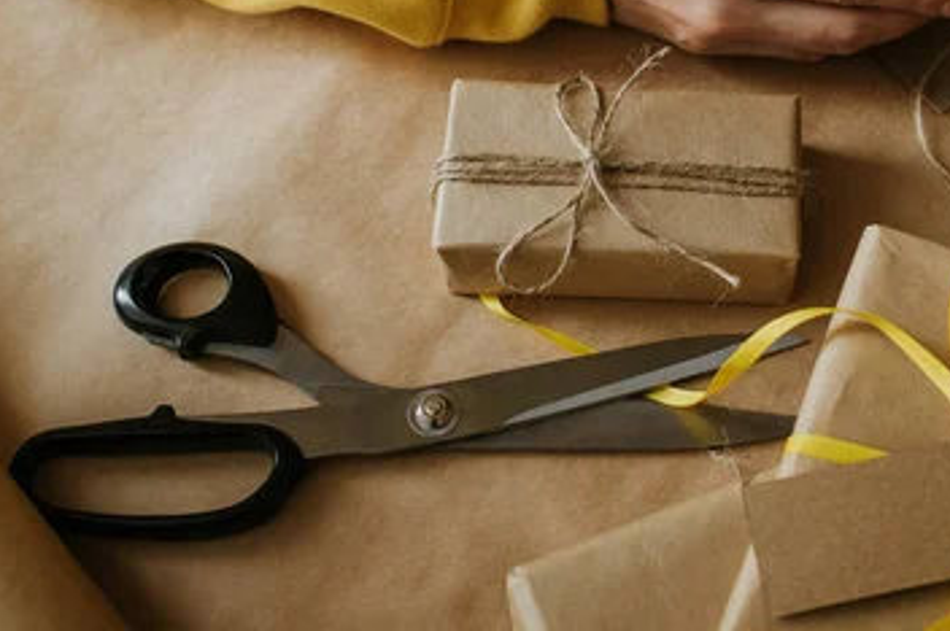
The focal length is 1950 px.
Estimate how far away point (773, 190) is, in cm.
57.4
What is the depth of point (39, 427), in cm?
56.3
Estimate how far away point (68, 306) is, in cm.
58.3
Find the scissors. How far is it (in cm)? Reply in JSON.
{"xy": [373, 405], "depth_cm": 56.1}
